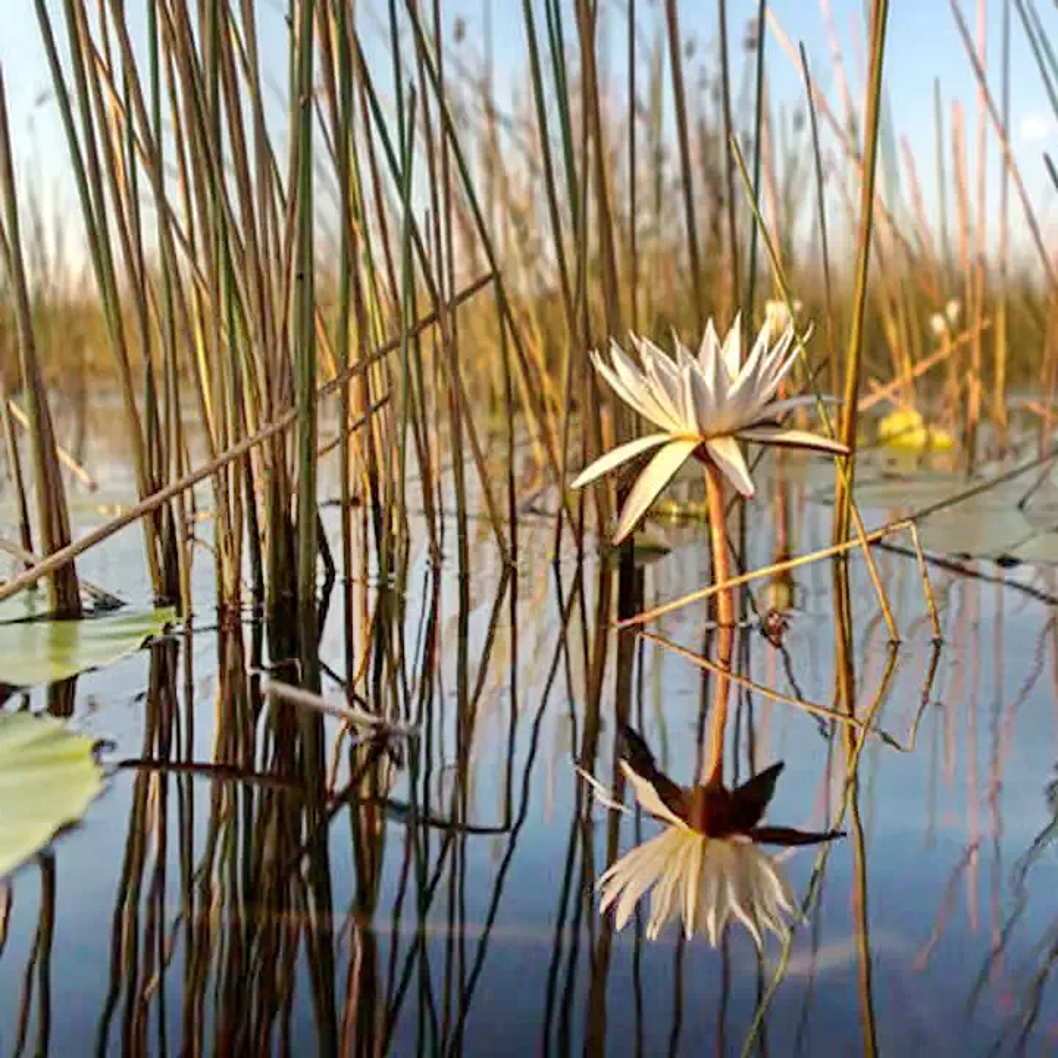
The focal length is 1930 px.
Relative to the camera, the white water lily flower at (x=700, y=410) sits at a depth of 833 mm.
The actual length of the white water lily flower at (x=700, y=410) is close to 110 mm.
